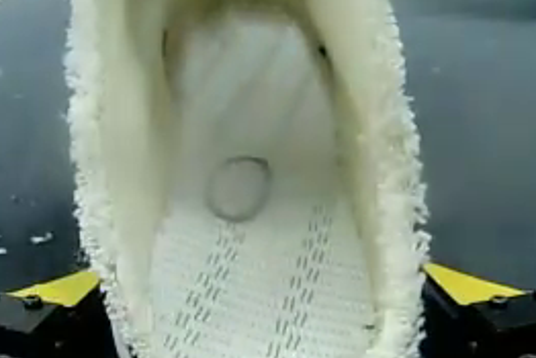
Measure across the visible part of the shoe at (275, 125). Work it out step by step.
Actual size ≈ 7.3 cm
Opposite edges: (72, 149), (410, 110)
Apparent size = √((410 - 72)² + (149 - 110)²) = 340 px
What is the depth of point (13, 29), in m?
0.275
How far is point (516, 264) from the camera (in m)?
0.129
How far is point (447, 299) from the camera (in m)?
0.088
